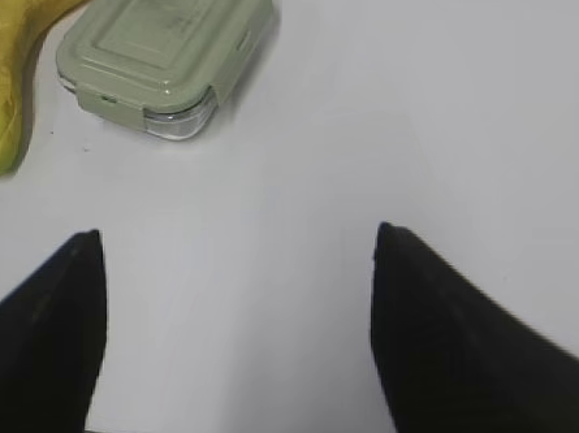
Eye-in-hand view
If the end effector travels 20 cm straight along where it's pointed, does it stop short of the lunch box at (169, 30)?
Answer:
yes
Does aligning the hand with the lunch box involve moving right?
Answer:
no
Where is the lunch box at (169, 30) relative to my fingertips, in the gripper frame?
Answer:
3.7 cm left, 2.8 cm down, 29.2 cm forward
